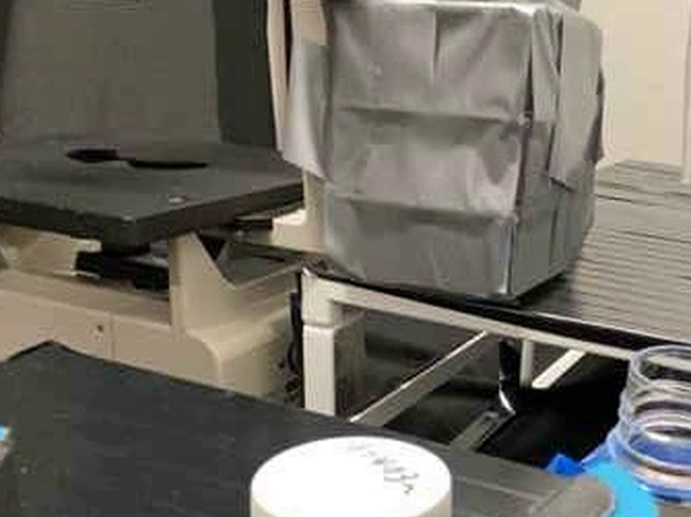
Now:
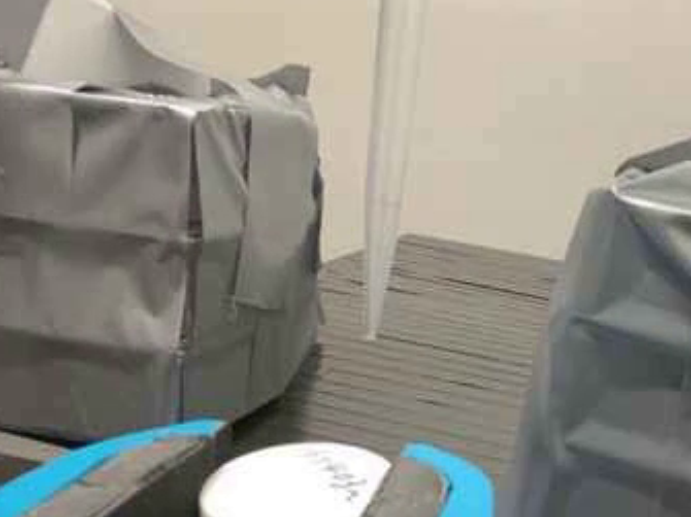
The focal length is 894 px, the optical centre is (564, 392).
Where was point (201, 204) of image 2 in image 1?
[533, 89]
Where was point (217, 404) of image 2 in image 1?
[529, 267]
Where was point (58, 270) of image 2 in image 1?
[421, 151]
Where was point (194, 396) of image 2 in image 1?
[519, 256]
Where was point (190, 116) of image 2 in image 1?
[529, 13]
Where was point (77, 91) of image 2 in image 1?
[438, 1]
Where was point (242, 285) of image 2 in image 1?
[554, 163]
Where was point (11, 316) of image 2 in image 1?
[383, 191]
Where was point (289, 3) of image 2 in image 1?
out of view
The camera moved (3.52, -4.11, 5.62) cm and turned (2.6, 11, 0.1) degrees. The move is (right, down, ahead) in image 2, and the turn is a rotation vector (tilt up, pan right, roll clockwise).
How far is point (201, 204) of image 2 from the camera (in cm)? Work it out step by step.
Match in image 1: (533, 89)
Lens distortion: small
Without the rotation = (533, 89) rotated by (-2.6, -11, -0.1) degrees = (359, 127)
Shift in x = 359 - 201 = 158 px
Pixels from centre = 359 - 564 = -205 px
Depth = (focal length × move right - pixels from centre × move ahead) / shift = (894 × 3.52 - (-205) × 5.62) / 158 = (3146.88 - (-1152.1)) / 158 = 4298.98 / 158 = 27.2 cm
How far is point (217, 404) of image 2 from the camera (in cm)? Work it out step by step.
Match in image 1: (529, 267)
Lens distortion: small
Without the rotation = (529, 267) rotated by (-2.6, -11, -0.1) degrees = (354, 306)
Shift in x = 354 - 217 = 137 px
Pixels from centre = 354 - 564 = -210 px
Depth = (focal length × move right - pixels from centre × move ahead) / shift = (894 × 3.52 - (-210) × 5.62) / 137 = (3146.88 - (-1180.2)) / 137 = 4327.08 / 137 = 31.6 cm
